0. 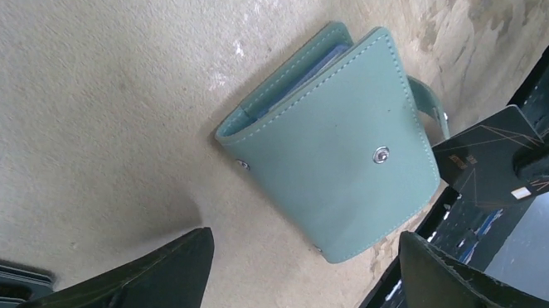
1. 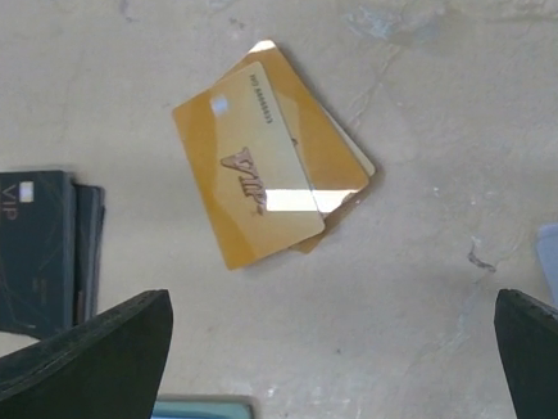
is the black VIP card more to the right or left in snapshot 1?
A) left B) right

A)

